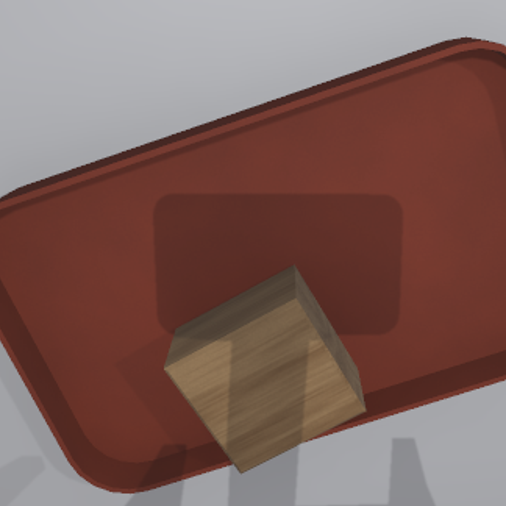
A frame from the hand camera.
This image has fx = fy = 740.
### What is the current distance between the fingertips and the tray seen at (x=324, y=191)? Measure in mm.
roughly 167 mm

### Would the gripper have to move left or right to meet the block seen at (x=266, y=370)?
It's left for the block seen at (x=266, y=370).

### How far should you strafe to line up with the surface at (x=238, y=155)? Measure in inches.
1.1 in left to line up with the surface at (x=238, y=155).

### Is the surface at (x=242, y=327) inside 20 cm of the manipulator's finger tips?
Yep.

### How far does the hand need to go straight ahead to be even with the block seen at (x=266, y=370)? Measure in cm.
That'd be 12.5 cm.

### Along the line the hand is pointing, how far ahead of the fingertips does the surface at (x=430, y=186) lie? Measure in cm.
Roughly 17.0 cm.

